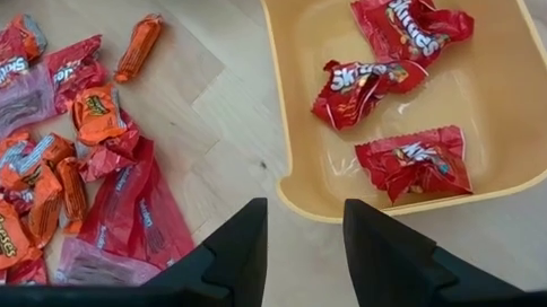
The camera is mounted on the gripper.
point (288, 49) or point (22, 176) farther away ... point (22, 176)
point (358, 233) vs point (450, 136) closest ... point (358, 233)
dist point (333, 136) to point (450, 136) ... 7.9cm
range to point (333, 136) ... 27.2cm
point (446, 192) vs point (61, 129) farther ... point (61, 129)
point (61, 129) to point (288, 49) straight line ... 25.5cm
